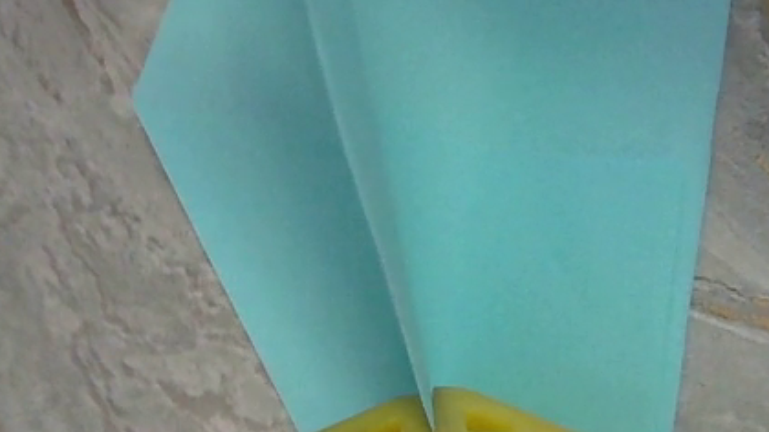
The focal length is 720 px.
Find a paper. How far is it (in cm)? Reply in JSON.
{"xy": [429, 85], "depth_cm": 11.7}
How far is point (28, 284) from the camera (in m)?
0.125
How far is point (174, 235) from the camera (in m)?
0.121
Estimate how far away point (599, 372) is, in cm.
9.7
